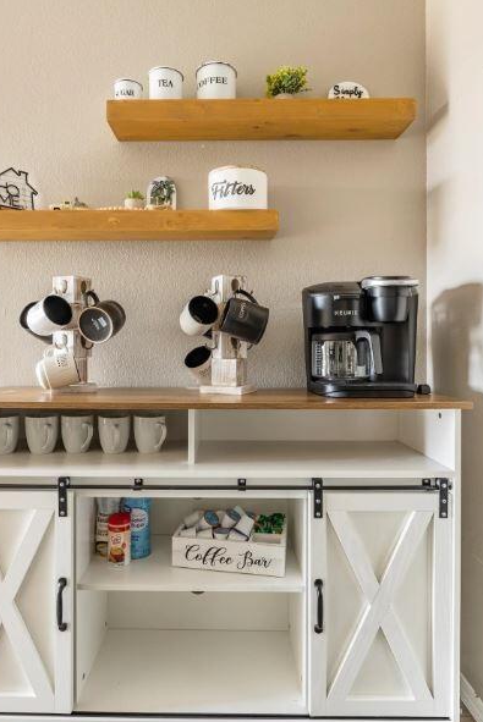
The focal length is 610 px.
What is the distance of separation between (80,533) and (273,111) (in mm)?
1483

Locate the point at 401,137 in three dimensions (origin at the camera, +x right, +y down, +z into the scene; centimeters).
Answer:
(59, -83, 225)

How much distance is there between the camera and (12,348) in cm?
224

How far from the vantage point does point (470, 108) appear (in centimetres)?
195

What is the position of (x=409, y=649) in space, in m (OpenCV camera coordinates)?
(0.47, 0.81, 1.75)

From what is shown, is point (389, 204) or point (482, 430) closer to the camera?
point (482, 430)

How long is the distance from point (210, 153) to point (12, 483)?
52.9 inches

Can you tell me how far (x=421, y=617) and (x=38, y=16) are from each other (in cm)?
241

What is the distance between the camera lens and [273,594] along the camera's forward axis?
2196mm

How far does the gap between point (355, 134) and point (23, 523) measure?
171 cm

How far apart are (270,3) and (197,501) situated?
6.09 feet

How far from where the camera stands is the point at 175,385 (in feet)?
7.40

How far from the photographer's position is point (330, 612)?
5.74 ft

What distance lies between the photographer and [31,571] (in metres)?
1.73

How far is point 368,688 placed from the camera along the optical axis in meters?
1.76

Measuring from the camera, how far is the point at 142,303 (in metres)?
2.24

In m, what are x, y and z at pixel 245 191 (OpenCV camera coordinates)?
(0.01, -0.56, 1.98)

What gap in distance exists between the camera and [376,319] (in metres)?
1.86

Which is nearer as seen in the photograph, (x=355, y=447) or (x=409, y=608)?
(x=409, y=608)

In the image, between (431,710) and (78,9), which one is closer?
(431,710)

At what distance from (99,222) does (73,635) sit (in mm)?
1269
